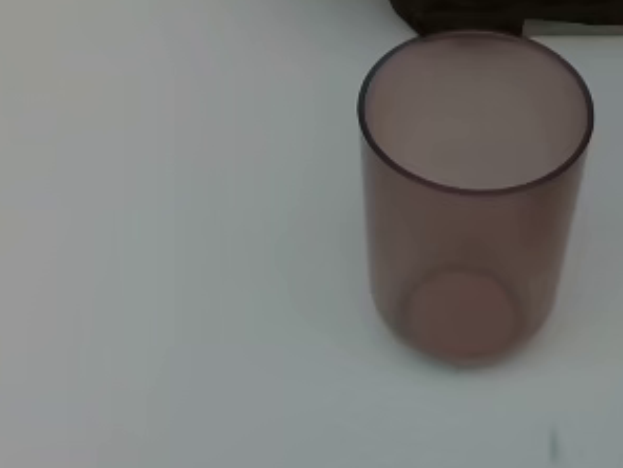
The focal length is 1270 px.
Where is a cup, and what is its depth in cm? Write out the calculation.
Position in the image: (475, 116)
Opposite edges: (476, 32), (476, 364)
Apparent size = 364 − 32 = 332 px
True size ≈ 11.0 cm
Depth = focal length × true size / apparent size = 1270 × 11.0 / 332 = 42.1 cm
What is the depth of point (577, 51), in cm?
52.8
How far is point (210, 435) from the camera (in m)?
0.42
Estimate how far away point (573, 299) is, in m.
0.46
